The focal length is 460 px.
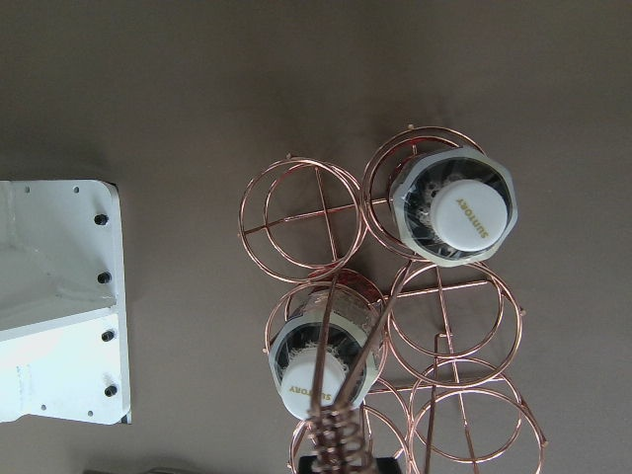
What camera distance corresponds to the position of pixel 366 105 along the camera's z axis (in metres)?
0.408

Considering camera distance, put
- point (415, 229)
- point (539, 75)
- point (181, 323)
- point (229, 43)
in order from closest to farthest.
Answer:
point (415, 229) < point (539, 75) < point (229, 43) < point (181, 323)

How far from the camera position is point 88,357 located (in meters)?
0.484

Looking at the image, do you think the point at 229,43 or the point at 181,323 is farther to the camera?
the point at 181,323

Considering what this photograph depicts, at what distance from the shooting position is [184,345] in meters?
0.476

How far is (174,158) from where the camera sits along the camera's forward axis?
45.4 centimetres

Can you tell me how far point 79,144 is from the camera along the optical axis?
0.474 m

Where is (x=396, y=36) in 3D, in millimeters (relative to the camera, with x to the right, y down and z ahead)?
(69, -176, 396)

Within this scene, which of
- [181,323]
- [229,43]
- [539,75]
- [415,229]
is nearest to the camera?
[415,229]

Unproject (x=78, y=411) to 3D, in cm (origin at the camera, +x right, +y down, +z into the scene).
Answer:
(-25.8, 18.7, 49.8)

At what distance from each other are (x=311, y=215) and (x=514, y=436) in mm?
271

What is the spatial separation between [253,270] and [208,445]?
0.648 feet

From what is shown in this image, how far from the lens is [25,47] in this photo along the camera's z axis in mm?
475

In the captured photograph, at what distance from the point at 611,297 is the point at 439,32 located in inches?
10.48

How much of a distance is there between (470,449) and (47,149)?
0.518m

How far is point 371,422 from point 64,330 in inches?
13.01

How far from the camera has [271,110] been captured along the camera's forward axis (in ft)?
1.401

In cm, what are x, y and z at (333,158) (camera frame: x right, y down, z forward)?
(1.5, -7.4, 42.0)

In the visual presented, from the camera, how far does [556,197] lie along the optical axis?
384mm

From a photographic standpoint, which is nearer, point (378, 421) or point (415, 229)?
point (415, 229)

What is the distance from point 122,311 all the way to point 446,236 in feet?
1.280

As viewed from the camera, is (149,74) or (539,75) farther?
(149,74)

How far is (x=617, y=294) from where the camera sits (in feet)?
1.255
